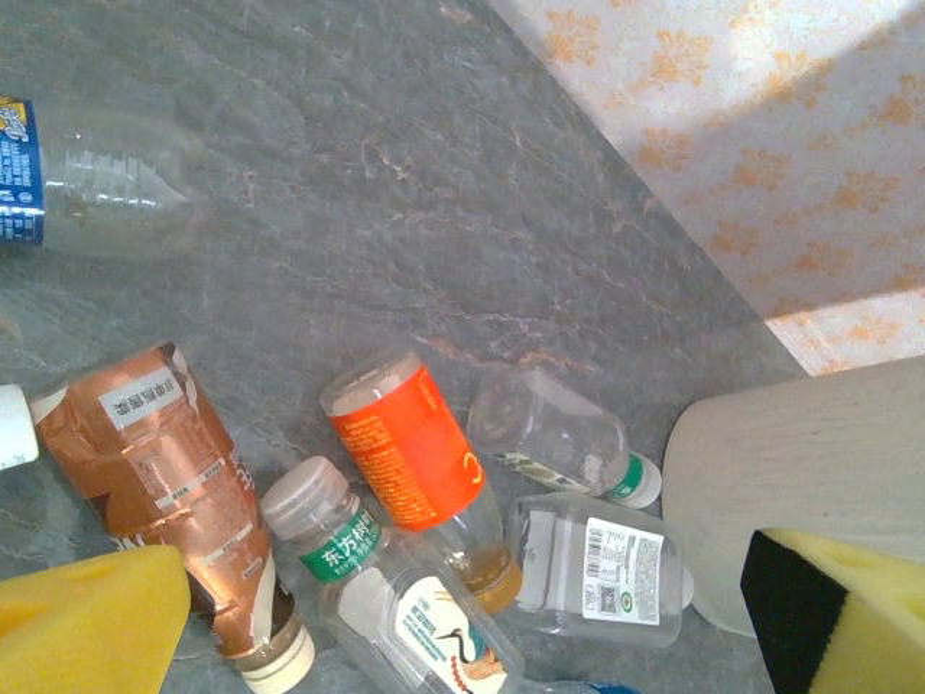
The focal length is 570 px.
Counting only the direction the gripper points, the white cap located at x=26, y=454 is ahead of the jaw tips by 9.5 centimeters.
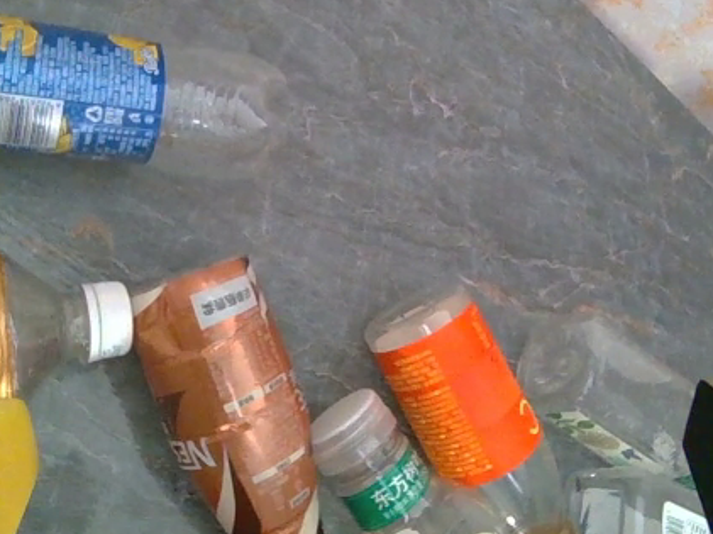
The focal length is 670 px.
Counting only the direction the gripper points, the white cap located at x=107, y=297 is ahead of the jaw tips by 14.0 centimeters.
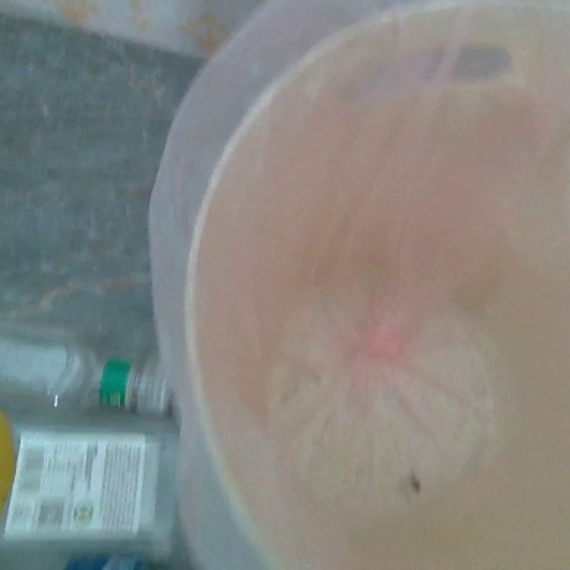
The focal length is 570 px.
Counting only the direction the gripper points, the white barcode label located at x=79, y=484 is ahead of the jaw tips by 19.5 centimeters.
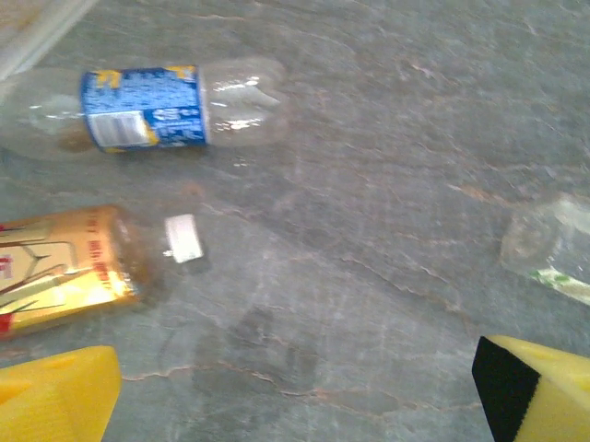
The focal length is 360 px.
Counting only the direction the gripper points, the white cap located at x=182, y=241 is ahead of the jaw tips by 12.9 centimeters.
